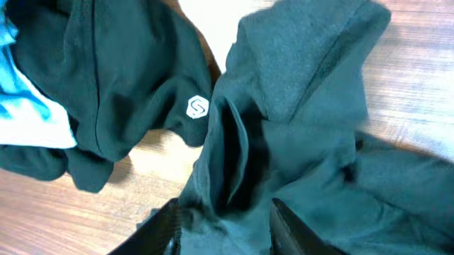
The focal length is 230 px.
- How far in front of the end effector tip, along its axis, is the dark fabric near (108, 53) (cm)? Just the number.
= 9.8
- The logo left of the gripper? (Y/N)
= Y
- Sideways and up-down adjustment to point the claw at the dark fabric near (108, 53) (cm)? Just the number. Count right and up as positive.
= [-8.4, 4.8]
- What advance is still needed to bring the fingertips level with the logo (cm)? Just the number.
= 9.5
